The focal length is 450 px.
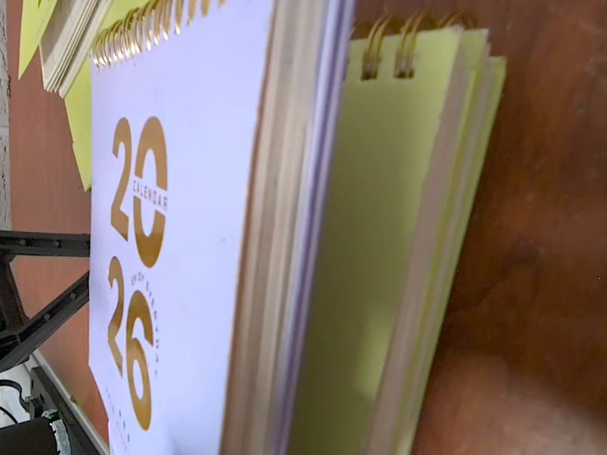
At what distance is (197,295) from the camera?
8.6cm

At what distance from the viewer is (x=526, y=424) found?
0.399ft

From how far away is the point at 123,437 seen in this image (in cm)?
13.2

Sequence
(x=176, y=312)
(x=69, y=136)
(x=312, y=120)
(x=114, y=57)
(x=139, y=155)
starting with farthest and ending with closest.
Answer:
(x=69, y=136)
(x=114, y=57)
(x=139, y=155)
(x=176, y=312)
(x=312, y=120)

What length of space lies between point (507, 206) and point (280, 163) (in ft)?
0.243

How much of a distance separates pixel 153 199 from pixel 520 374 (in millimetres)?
101

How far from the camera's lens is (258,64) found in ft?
0.227

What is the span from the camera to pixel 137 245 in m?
0.123

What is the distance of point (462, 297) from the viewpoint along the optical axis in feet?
0.432

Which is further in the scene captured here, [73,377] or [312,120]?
[73,377]

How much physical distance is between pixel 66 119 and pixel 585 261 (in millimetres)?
336

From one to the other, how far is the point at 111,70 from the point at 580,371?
6.39 inches

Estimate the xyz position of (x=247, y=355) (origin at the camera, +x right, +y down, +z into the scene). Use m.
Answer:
(-0.010, 0.021, 0.076)

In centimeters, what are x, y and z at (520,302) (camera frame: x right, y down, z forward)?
(5.1, 1.8, 12.3)

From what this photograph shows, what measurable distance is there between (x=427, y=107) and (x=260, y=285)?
1.72 inches

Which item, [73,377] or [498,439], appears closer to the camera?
[498,439]

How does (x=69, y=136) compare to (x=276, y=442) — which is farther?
(x=69, y=136)

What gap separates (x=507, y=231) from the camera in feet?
0.408

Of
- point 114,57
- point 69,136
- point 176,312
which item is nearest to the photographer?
point 176,312

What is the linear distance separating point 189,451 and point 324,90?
0.224 ft

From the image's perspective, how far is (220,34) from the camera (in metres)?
0.081

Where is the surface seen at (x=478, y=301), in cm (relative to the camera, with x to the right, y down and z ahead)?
(4.4, 1.9, 12.9)

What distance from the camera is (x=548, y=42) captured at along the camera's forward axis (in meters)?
0.119
